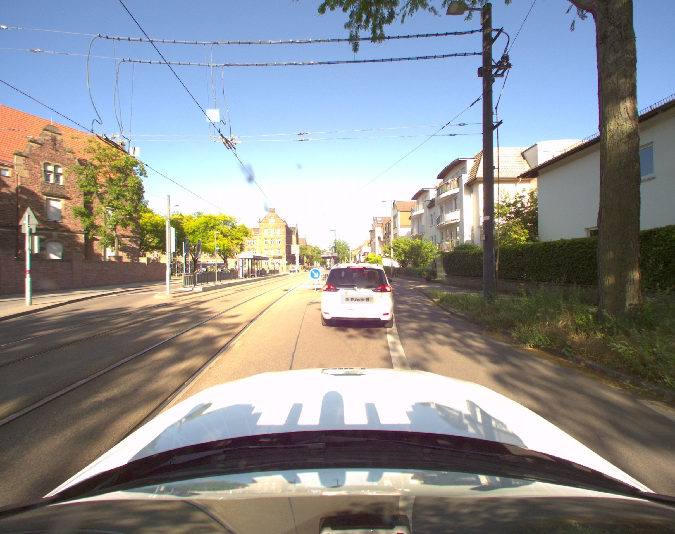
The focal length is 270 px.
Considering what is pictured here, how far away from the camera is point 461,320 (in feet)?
25.4

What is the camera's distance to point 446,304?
1014 centimetres

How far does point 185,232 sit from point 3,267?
3903cm

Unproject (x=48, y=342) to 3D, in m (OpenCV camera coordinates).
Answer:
(-6.40, 1.64, 6.07)

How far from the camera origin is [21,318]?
927 centimetres

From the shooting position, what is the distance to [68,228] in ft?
105

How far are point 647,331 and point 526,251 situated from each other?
8.53 metres

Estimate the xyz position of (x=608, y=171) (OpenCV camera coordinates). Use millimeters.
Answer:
(4605, -1598, 4549)

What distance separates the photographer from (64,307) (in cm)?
1160

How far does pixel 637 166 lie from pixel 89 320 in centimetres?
1380

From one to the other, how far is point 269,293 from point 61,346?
10.8 metres

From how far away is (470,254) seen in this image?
15.5m

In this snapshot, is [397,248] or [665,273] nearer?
[665,273]

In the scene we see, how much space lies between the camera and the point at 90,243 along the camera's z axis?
34.2 metres

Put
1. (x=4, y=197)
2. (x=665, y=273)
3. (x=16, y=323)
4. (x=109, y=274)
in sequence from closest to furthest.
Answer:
1. (x=665, y=273)
2. (x=16, y=323)
3. (x=109, y=274)
4. (x=4, y=197)

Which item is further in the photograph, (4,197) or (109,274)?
(4,197)

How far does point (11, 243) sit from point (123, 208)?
10794 millimetres

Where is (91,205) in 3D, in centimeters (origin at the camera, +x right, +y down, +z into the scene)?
(-2619, -651, 2909)

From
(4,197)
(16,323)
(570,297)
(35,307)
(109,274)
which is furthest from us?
(4,197)

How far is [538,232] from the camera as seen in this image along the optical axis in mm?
16734

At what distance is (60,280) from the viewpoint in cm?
1918

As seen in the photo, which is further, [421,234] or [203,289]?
[421,234]

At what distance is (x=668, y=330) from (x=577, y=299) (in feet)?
5.11
